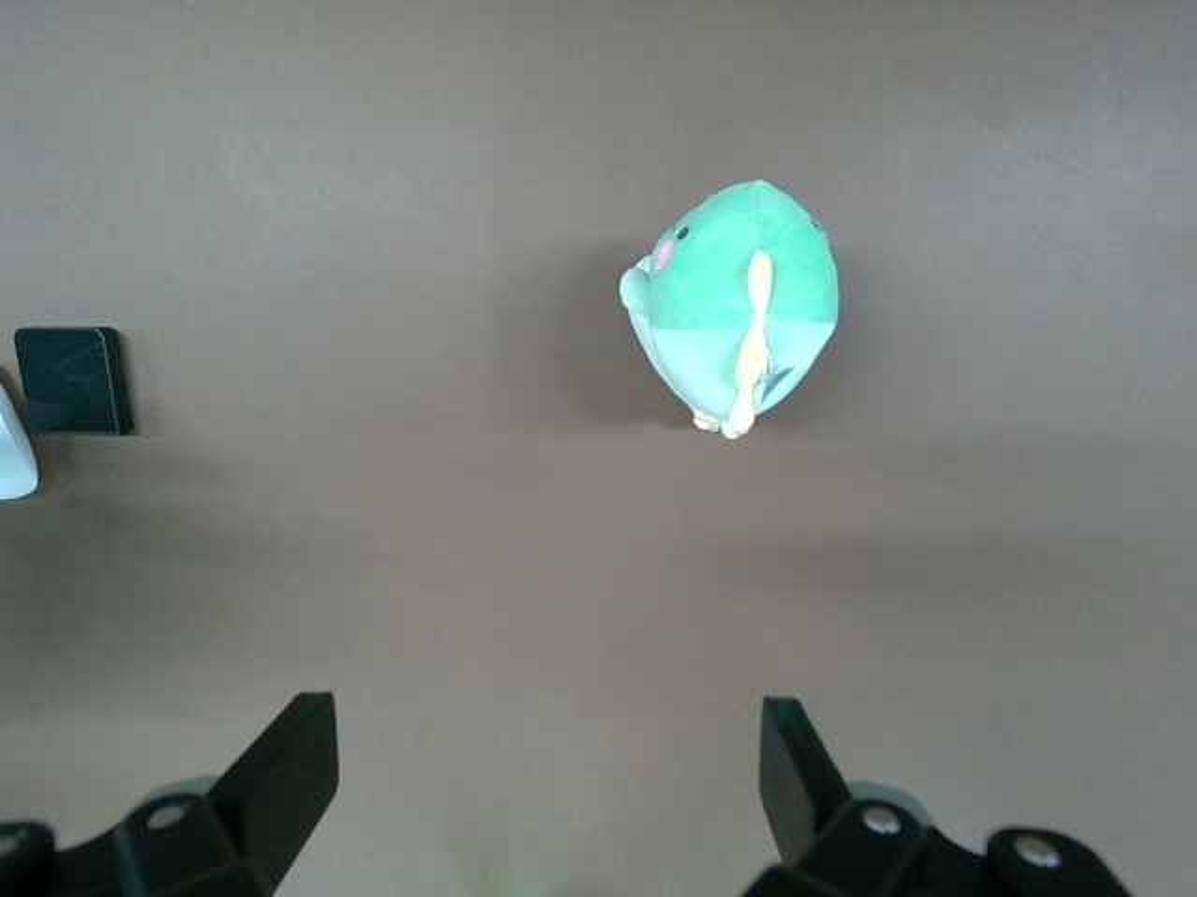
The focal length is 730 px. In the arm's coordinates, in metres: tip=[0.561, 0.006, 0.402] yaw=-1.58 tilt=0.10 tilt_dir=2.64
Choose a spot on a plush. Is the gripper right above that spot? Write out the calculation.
Plush: pixel (739, 309)
Going straight down, the gripper lands at: (608, 422)
Offset right in the image: about 0.071 m
Offset up in the image: about 0.088 m
Image right, in the arm's axes = (cos(yaw), sin(yaw)) = (cos(-1.58), sin(-1.58)) = (-0.009, -1.000)
Image up, in the arm's axes = (-sin(yaw), cos(yaw)) = (1.000, -0.009)
Move = offset right * image right + offset up * image up = 0.071 * (-0.009, -1.000) + 0.088 * (1.000, -0.009) = (0.087, -0.072) m
New position = tip + move = (0.561, 0.006) + (0.087, -0.072) = (0.648, -0.066) m
Distance to move = sqrt(0.087^2 + (-0.072)^2) = 0.113 m
Lined up (within 0.02 m)? 0.113 >= 0.02, so no
